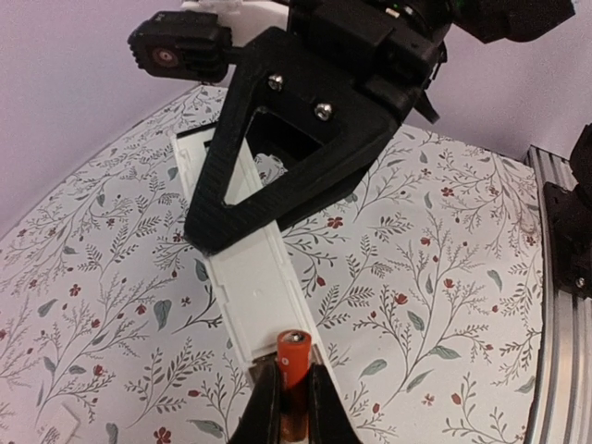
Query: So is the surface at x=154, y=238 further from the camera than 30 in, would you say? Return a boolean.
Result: false
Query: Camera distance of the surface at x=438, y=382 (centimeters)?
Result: 22.2 cm
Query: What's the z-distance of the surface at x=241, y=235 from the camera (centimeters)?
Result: 10.4 cm
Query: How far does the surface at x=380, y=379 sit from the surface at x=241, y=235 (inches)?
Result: 7.9 in
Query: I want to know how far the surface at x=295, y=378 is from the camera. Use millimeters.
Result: 86 mm
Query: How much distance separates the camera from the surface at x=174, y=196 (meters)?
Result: 0.400 m
